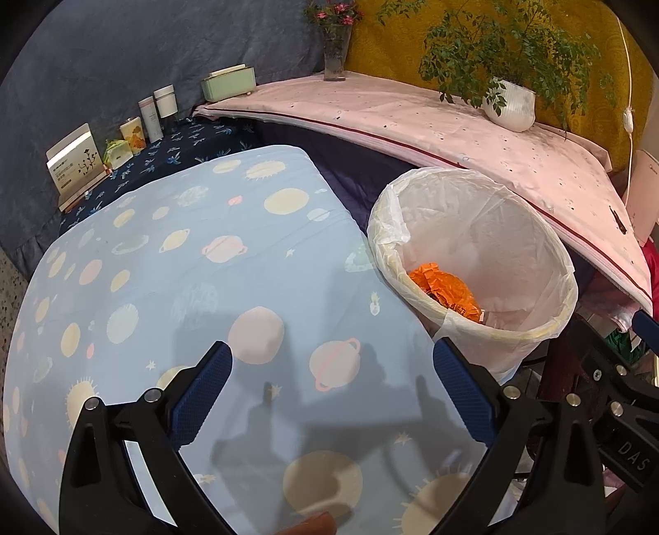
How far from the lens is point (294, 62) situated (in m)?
0.90

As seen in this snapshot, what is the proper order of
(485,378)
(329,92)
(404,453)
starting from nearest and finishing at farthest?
(485,378) → (404,453) → (329,92)

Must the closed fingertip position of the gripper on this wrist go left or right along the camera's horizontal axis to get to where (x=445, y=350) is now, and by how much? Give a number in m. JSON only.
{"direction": "right", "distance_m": 0.050}

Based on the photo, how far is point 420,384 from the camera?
154mm

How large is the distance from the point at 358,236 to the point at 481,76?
0.64 metres

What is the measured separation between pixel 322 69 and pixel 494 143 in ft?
3.44

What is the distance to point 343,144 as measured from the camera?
1.942 ft

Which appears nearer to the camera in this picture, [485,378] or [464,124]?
[485,378]

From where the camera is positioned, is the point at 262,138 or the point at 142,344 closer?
the point at 142,344

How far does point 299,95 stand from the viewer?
2.119ft

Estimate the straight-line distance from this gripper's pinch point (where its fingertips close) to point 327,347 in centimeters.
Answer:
5.1

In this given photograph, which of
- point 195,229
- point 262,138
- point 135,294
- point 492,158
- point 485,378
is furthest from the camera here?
point 262,138

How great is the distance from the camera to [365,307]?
19.6 cm

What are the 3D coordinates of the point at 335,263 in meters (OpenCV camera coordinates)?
(0.005, -0.003, 0.227)

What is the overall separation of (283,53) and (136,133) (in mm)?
721

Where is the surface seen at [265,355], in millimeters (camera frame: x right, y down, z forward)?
(-47, 64, 173)

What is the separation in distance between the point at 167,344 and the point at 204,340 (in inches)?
1.50

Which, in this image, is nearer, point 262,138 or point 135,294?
point 135,294

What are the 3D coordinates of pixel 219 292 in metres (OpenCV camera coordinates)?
(-0.099, 0.023, 0.212)

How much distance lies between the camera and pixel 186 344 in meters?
0.18

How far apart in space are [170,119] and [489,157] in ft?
3.49

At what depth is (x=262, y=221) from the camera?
0.901ft

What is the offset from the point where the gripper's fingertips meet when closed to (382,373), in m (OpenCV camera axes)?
(0.036, 0.038, 0.031)

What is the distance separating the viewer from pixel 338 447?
0.425 feet

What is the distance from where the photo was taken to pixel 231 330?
18.7 centimetres

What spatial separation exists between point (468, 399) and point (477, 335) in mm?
103

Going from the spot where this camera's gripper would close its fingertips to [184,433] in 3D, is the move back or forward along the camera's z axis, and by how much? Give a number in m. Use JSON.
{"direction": "back", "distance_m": 0.071}
